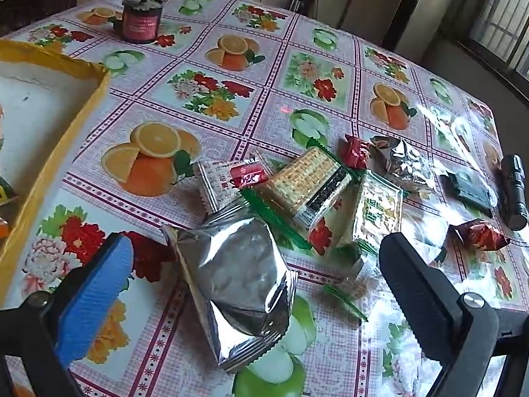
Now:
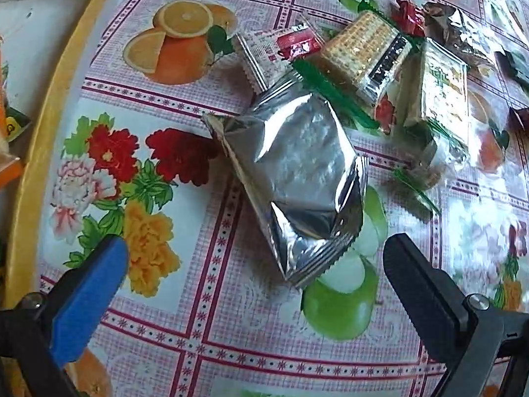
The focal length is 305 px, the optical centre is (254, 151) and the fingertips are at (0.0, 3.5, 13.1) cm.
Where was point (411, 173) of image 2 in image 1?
[340, 286]
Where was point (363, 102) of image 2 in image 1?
[299, 227]
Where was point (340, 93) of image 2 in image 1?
[279, 218]
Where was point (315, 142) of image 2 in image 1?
[252, 257]
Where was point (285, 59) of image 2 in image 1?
[236, 187]
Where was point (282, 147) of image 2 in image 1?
[224, 258]
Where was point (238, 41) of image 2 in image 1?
[198, 167]
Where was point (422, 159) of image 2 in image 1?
[349, 274]
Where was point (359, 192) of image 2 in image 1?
[286, 299]
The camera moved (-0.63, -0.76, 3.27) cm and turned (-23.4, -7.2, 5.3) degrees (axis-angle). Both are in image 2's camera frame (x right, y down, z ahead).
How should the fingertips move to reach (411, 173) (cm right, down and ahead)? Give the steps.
In image 1: (340, 286)
Lens distortion: too large to triangulate
Depth by eye ≈ 15.9 cm
Right of the camera ≈ 9.1 cm
Down from the camera ≈ 1.3 cm
From the fingertips = (right, down, depth) - fingertips = (9.1, 1.3, 15.9) - (0.0, 3.5, 13.1) = (9.1, -2.2, 2.8) cm
Between the fingers? no
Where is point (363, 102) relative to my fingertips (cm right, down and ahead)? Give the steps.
In image 1: (299, 227)
Lens distortion: too large to triangulate
Depth by eye ≈ 17.0 cm
Right of the camera ≈ 6.5 cm
Down from the camera ≈ -2.9 cm
From the fingertips = (right, down, depth) - fingertips = (6.5, -2.9, 17.0) - (0.0, 3.5, 13.1) = (6.5, -6.4, 3.9) cm
Between the fingers? no
